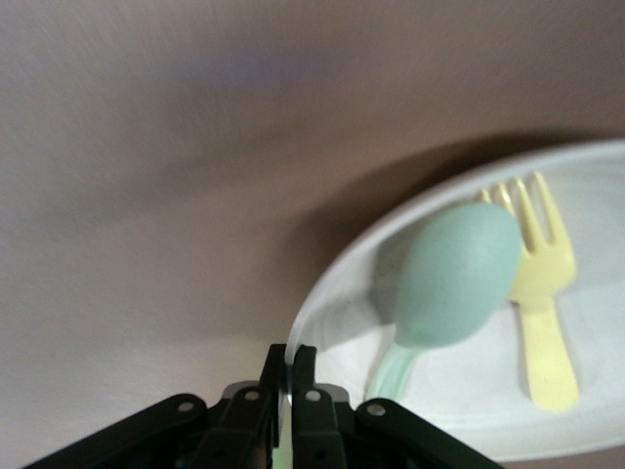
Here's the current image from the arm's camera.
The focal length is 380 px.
Okay, how far behind the spot at (145, 30) does the spot at (525, 275) sit? Answer in inches. Return JSON.

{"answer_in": 1.3}

